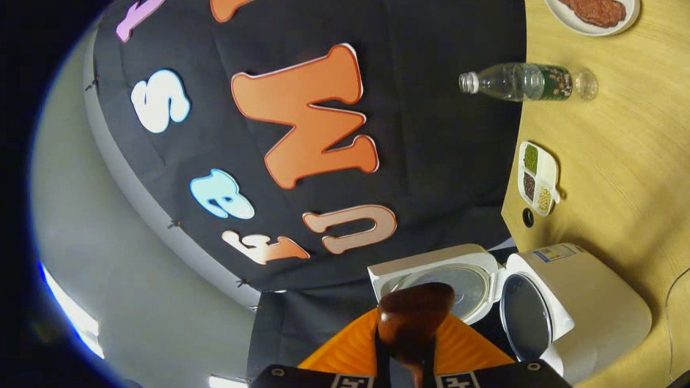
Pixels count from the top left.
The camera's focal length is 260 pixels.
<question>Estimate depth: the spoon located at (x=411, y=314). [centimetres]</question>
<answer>8.5 cm</answer>
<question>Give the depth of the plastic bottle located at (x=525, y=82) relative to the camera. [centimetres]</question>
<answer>22.3 cm</answer>
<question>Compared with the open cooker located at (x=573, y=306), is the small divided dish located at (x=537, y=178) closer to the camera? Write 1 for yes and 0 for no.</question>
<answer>0</answer>
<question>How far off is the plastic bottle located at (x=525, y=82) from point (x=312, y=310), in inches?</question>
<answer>44.4 in</answer>
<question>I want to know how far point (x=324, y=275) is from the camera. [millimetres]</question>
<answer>902 mm</answer>
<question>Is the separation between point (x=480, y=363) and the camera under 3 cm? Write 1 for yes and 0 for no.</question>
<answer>0</answer>
